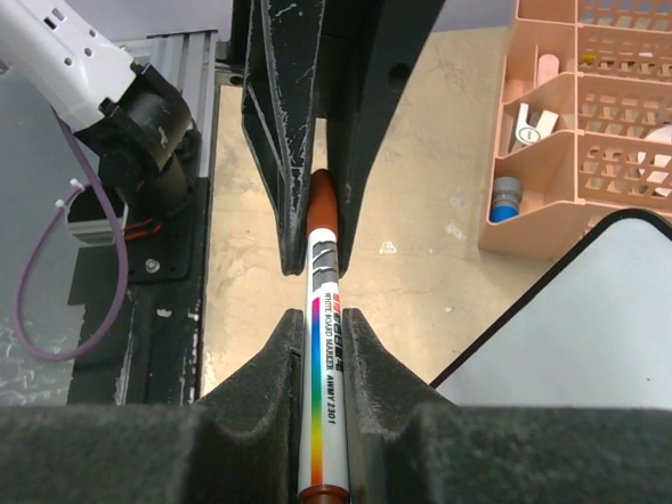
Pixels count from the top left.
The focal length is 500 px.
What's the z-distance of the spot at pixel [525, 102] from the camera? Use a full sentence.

The photo places the spot at pixel [525, 102] at a depth of 52.1 cm.

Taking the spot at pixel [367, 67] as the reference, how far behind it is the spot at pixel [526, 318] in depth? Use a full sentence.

With the spot at pixel [367, 67] set to zero depth, the spot at pixel [526, 318] sits at 14.7 cm.

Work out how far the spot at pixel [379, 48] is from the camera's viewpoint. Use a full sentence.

The camera is separated from the spot at pixel [379, 48] by 16.4 cm.

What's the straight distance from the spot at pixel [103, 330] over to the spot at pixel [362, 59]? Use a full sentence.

The estimated distance from the spot at pixel [362, 59] to the spot at pixel [103, 330] is 36.1 cm.

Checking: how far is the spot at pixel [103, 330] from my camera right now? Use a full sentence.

In this image, the depth of the spot at pixel [103, 330] is roughly 42.9 cm.

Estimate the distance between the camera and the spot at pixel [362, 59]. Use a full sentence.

The spot at pixel [362, 59] is at a depth of 17.1 cm.

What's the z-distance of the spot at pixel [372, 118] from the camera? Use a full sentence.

Relative to the camera, the spot at pixel [372, 118] sits at a depth of 17.6 cm.

